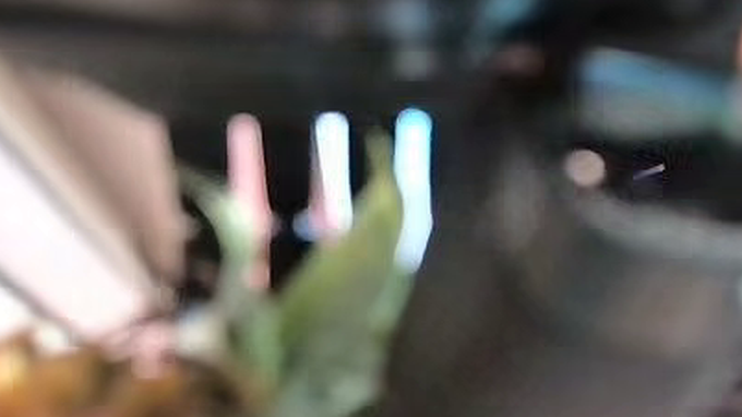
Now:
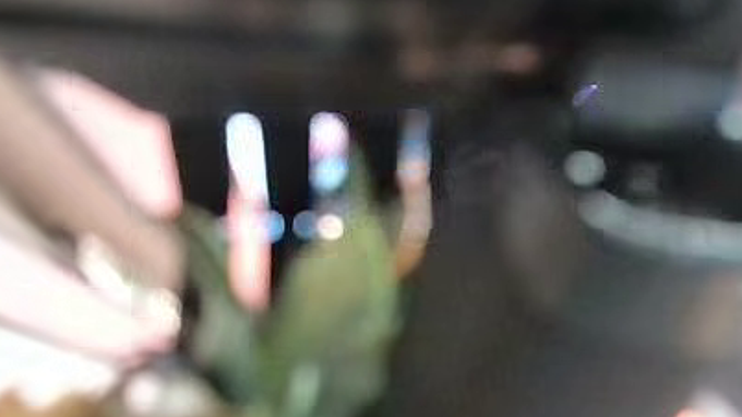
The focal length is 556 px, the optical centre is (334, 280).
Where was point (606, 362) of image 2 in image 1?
on the gripper
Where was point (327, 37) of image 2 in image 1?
moved
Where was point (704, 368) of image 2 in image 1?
on the gripper
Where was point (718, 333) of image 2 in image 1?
on the gripper
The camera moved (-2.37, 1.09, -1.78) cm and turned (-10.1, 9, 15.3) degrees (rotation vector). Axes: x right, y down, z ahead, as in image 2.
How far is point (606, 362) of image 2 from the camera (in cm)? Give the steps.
Match in image 1: it moves with the camera, so can't triangulate
Depth: about 5.7 cm
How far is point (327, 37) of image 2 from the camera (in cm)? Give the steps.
Match in image 1: it moved, so can't triangulate
Depth: about 8.3 cm
